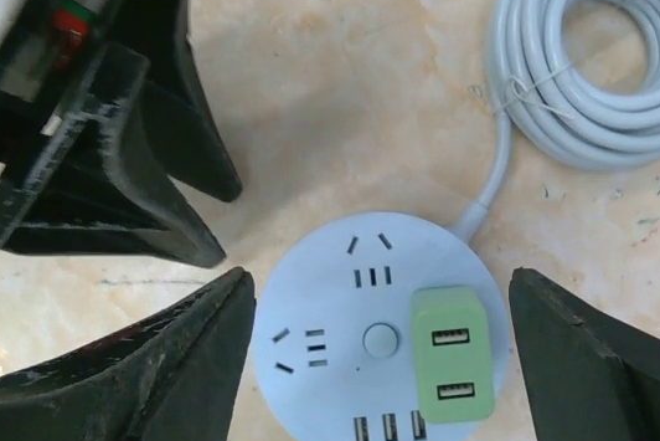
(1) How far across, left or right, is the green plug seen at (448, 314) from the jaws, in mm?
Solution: Laterally, the green plug seen at (448, 314) lies away from the gripper tips by 21 mm right.
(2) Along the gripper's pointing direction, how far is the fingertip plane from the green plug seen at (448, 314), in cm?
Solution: Depth-wise, along the approach, the green plug seen at (448, 314) lies in front of the fingers by 1.0 cm.
